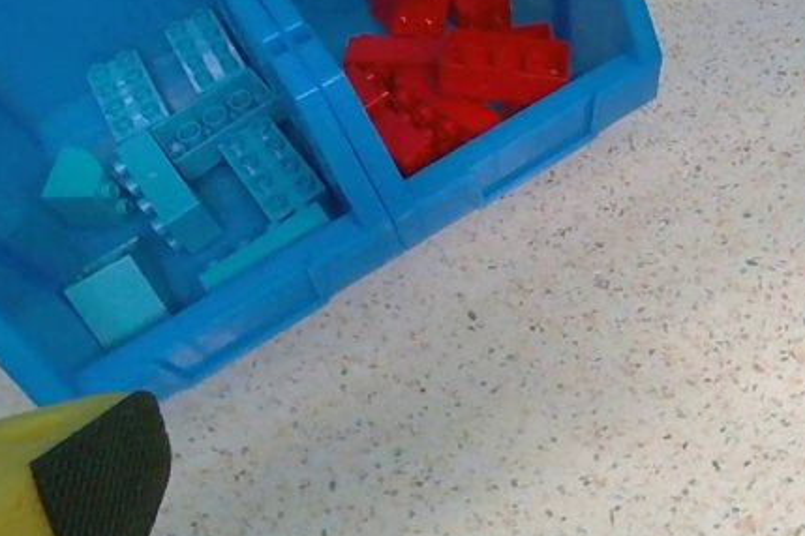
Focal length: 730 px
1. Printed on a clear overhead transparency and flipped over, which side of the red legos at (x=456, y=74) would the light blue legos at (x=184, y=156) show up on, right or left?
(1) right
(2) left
1
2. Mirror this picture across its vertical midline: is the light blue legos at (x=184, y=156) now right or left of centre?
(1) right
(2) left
1
